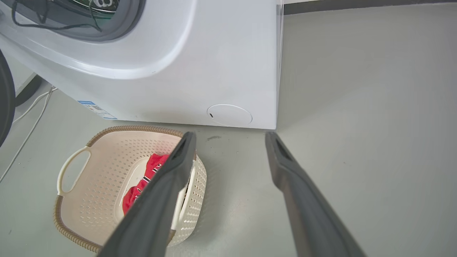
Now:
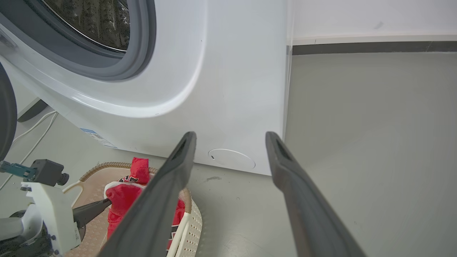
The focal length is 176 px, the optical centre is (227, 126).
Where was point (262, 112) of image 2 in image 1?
[255, 57]
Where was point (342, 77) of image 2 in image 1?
[334, 33]
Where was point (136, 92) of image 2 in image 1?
[130, 51]
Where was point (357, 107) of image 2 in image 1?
[349, 61]
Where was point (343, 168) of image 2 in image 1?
[335, 118]
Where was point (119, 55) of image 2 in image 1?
[108, 16]
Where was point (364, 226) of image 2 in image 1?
[353, 166]
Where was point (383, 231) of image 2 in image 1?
[371, 169]
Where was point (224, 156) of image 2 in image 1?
[221, 113]
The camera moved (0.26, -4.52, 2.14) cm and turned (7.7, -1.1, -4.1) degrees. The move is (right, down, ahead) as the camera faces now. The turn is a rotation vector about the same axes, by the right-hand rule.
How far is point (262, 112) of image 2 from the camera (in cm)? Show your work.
Same point in image 1: (255, 57)
Lens distortion: small
Without the rotation = (255, 57) rotated by (-7.7, 1.1, 4.1) degrees = (261, 85)
Disparity in y = 85 - 112 = -27 px
Pixels from centre = 85 - 126 = -41 px
Depth = (focal length * move down - pixels from centre * move ahead) / disparity = (176 * (-4.52) - (-41) * 2.14) / (-27) = (-795.52 - (-87.74)) / (-27) = -707.78 / (-27) = 26.2 cm
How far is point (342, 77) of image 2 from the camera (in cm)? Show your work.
Same point in image 1: (334, 33)
Lens distortion: small
Without the rotation = (334, 33) rotated by (-7.7, 1.1, 4.1) degrees = (338, 68)
Disparity in y = 68 - 77 = -9 px, too small to triangulate
Estimated depth ≈ 63.2 cm
